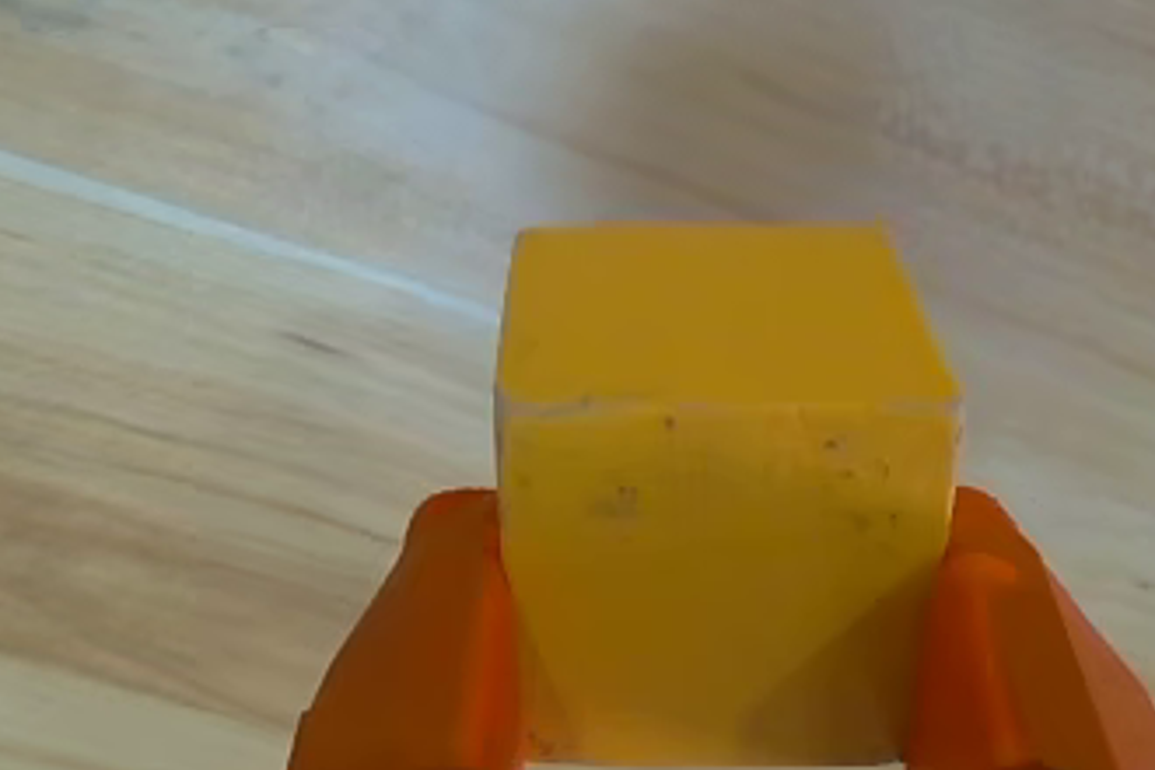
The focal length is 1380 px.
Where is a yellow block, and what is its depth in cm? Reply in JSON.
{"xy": [726, 397], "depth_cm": 12.1}
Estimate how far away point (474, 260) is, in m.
0.204
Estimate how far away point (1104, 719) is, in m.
0.107
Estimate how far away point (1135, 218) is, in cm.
19.9
